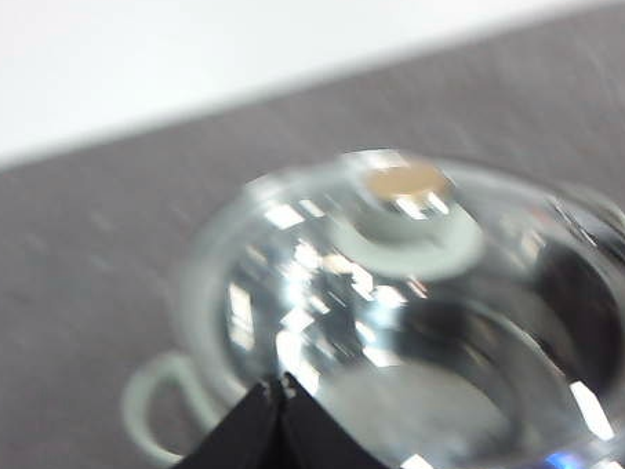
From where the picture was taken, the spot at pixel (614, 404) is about 0.276 meters away.
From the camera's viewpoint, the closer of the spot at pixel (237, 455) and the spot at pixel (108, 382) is the spot at pixel (237, 455).
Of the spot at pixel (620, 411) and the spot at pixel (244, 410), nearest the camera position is the spot at pixel (244, 410).
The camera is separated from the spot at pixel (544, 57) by 0.923 meters.
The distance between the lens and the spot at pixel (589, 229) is 0.350 meters.
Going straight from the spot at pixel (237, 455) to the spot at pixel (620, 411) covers 0.233 meters.
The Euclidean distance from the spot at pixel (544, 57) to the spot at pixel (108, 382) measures 0.758 meters.
